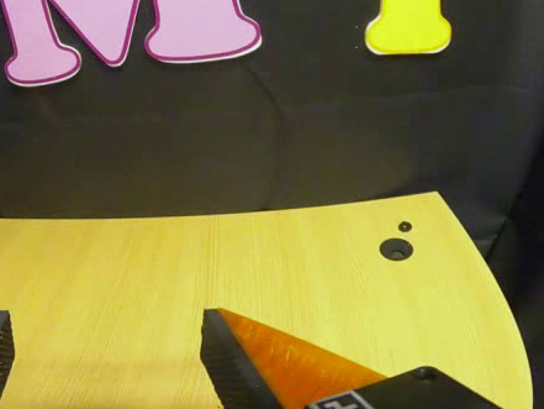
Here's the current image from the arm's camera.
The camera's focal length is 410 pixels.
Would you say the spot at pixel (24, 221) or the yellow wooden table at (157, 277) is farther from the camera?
the spot at pixel (24, 221)
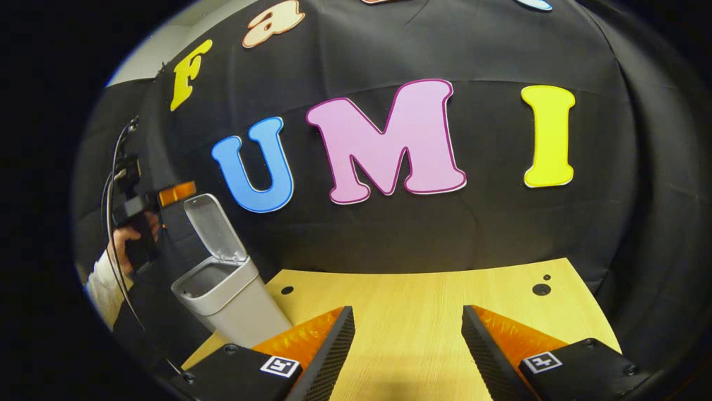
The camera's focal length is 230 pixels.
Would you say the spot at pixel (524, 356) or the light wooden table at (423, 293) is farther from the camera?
the light wooden table at (423, 293)
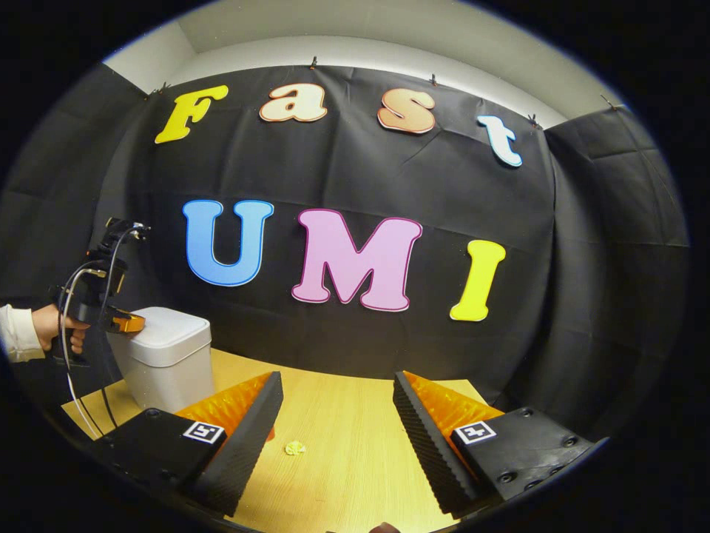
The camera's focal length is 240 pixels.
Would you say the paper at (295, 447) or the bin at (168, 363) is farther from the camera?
the paper
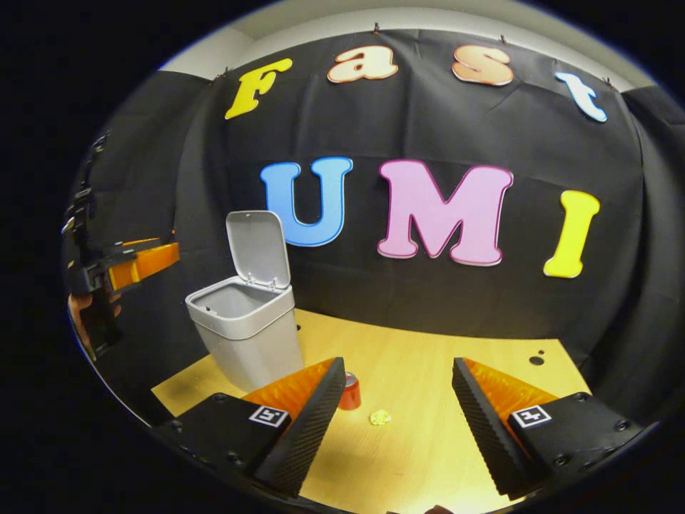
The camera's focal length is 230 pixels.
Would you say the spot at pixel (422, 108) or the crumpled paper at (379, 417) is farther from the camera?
the spot at pixel (422, 108)
